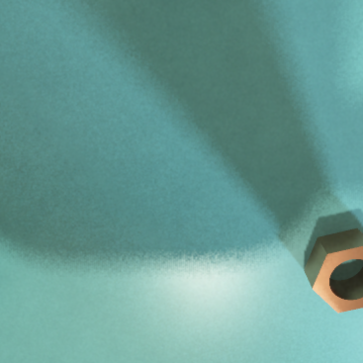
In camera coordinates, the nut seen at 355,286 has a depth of 118 millimetres.
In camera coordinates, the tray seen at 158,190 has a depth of 114 millimetres.
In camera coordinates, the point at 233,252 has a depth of 119 millimetres.
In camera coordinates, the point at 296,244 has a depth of 119 millimetres.
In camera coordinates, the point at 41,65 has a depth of 103 millimetres.
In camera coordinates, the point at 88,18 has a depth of 100 millimetres.
